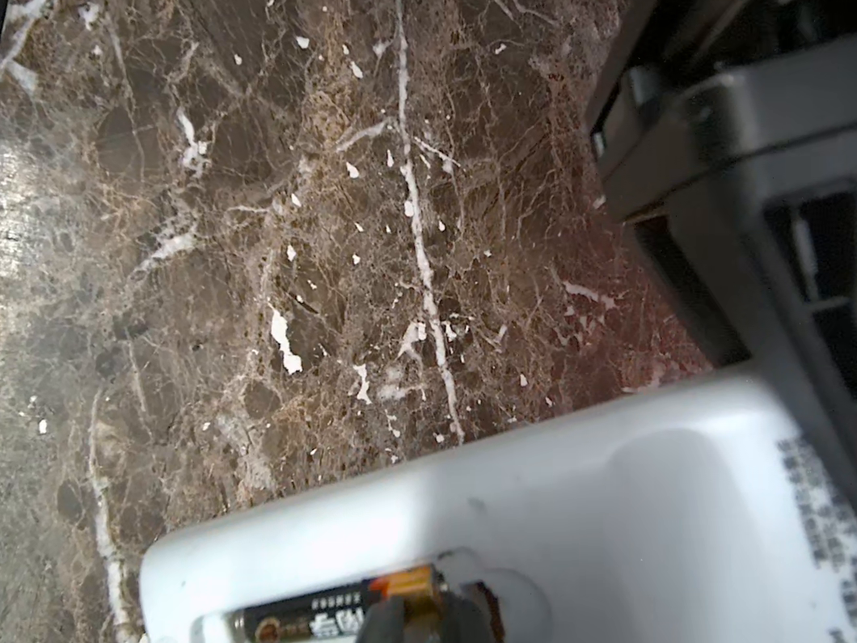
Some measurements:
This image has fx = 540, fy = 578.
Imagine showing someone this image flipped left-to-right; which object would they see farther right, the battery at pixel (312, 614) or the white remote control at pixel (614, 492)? the battery
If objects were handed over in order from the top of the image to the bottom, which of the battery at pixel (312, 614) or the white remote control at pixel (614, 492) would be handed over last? the battery
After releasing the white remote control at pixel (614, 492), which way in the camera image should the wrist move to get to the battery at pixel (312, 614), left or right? left
